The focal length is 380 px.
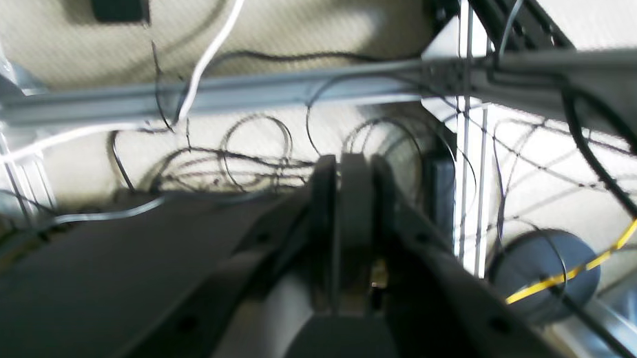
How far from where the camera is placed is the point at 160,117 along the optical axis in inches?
25.91

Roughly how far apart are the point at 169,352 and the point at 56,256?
1.808ft

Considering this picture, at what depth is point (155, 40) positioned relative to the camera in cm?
66.2

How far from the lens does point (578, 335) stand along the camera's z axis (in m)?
0.715

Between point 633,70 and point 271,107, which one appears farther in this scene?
point 271,107

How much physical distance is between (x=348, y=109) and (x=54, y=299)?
0.499 m

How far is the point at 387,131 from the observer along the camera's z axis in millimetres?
684

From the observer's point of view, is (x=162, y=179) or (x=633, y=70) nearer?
(x=633, y=70)

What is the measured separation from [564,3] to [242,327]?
29.22 inches

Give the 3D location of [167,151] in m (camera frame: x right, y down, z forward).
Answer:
(-0.279, -0.050, 0.728)

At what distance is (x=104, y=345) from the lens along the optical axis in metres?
0.332

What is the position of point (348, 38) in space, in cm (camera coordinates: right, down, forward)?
(5.1, -23.2, 63.3)

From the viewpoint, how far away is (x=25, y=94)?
2.230 feet

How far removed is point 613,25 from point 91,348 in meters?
0.838

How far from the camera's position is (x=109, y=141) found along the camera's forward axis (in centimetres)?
73.2

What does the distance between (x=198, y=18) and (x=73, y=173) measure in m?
0.390

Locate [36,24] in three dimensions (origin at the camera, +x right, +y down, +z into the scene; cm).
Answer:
(-46.8, -25.7, 67.5)

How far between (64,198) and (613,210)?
43.37 inches

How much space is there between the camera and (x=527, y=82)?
34.5 cm

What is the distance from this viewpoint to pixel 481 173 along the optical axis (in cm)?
67.8
